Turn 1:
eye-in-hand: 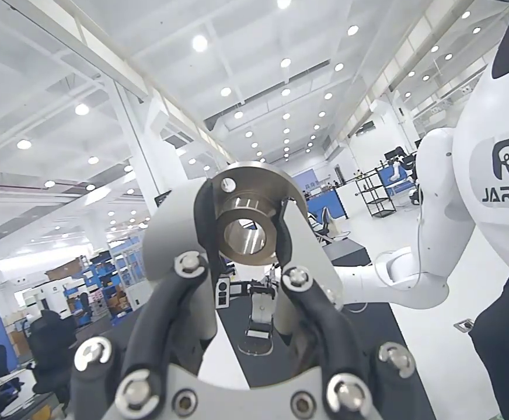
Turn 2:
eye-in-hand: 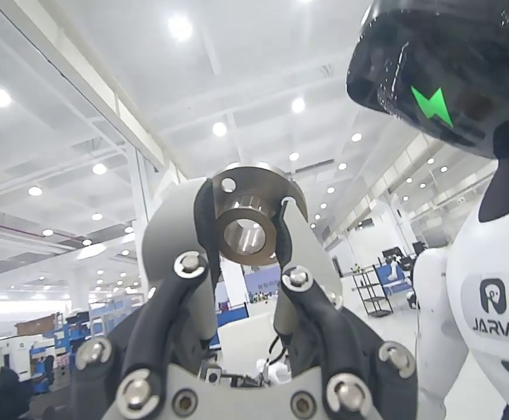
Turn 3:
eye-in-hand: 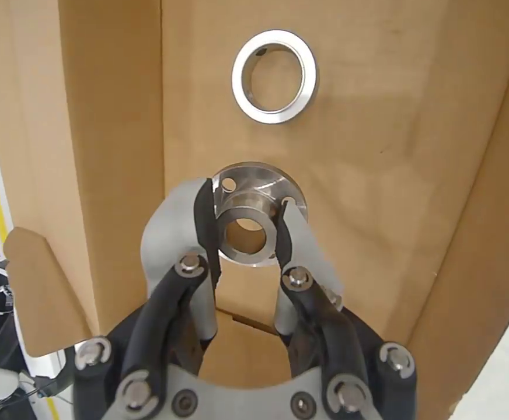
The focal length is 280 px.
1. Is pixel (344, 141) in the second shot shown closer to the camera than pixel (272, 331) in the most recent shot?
no
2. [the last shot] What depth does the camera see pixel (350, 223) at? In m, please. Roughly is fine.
0.2
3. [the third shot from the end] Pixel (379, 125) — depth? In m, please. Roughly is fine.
7.1
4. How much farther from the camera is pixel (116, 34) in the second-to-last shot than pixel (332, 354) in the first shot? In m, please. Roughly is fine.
3.6
